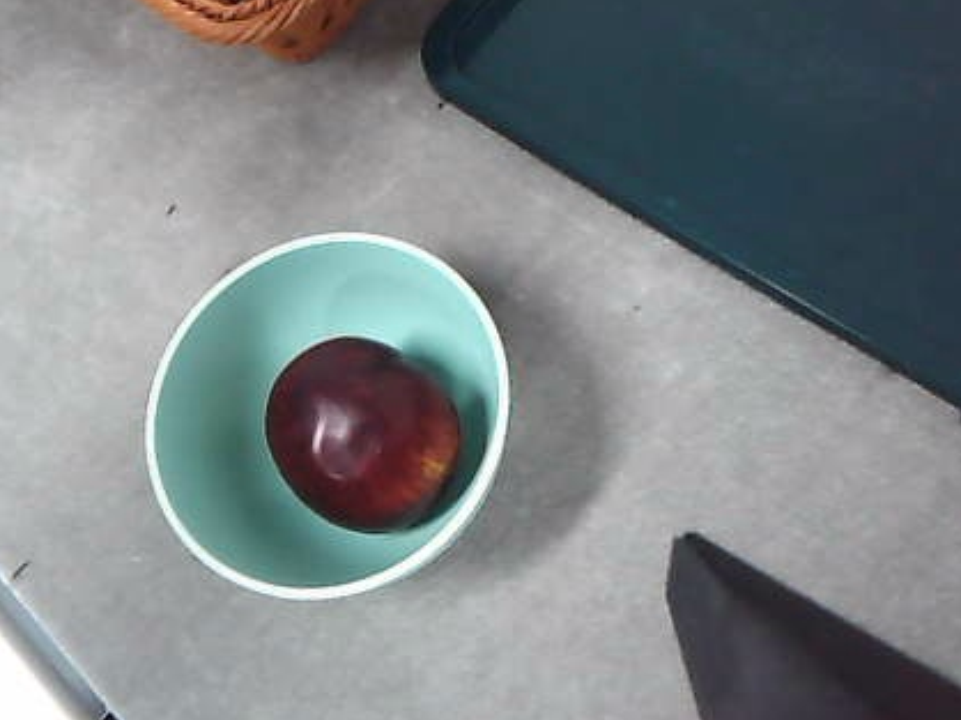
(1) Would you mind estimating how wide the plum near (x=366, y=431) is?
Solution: about 6.4 centimetres
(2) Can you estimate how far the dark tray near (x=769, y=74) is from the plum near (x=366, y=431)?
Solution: about 20.2 centimetres
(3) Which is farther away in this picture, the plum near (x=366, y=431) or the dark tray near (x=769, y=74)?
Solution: the dark tray
